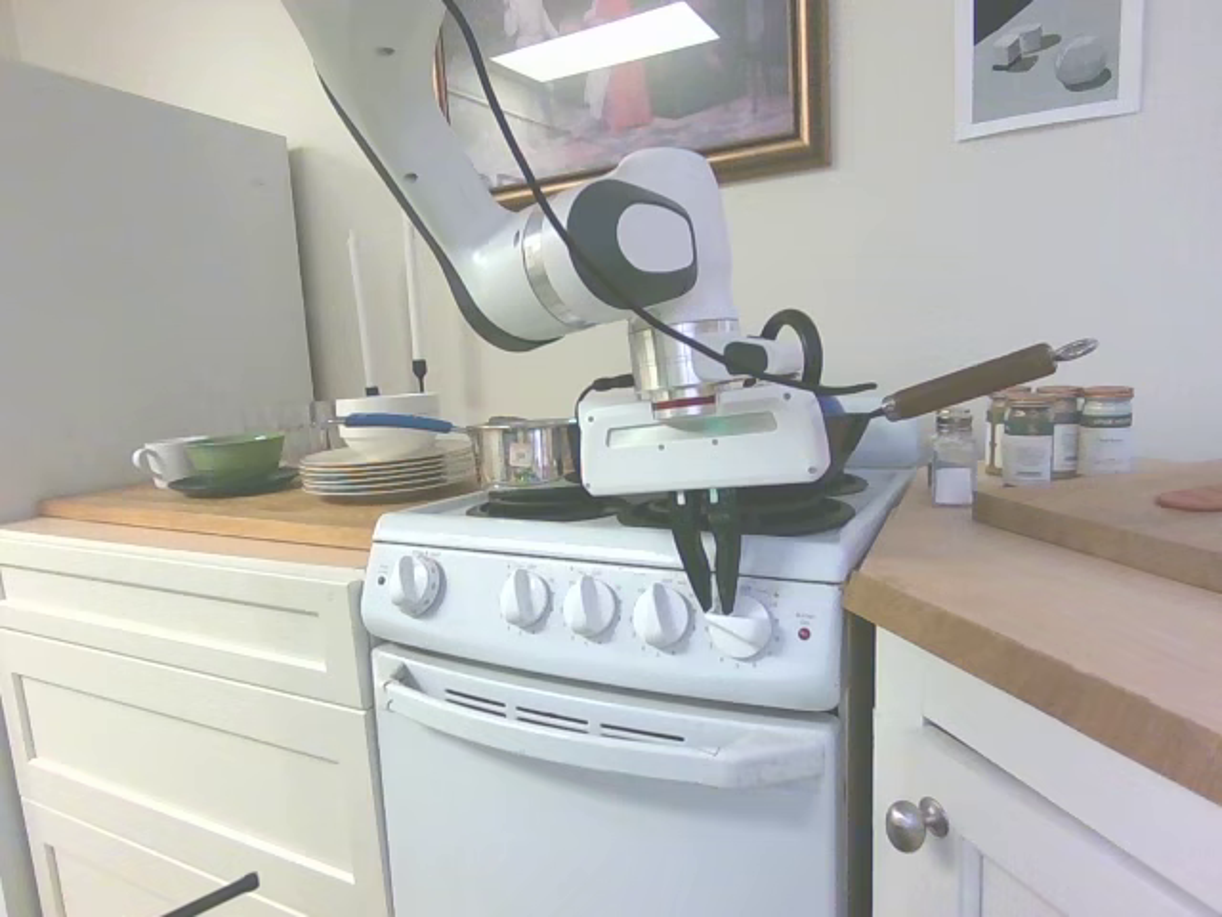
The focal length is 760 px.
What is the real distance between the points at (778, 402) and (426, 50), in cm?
32.2
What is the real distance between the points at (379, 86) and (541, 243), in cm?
13.2
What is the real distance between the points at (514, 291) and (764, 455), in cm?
21.4
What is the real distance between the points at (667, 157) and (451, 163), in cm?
15.3
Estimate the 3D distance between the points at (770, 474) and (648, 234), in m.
0.19
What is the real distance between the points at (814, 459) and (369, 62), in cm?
37.7
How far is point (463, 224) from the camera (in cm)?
54.2
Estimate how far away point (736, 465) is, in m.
0.56
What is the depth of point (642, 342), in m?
0.56
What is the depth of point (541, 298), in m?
0.51
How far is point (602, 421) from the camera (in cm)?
61.3
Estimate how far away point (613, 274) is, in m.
0.48
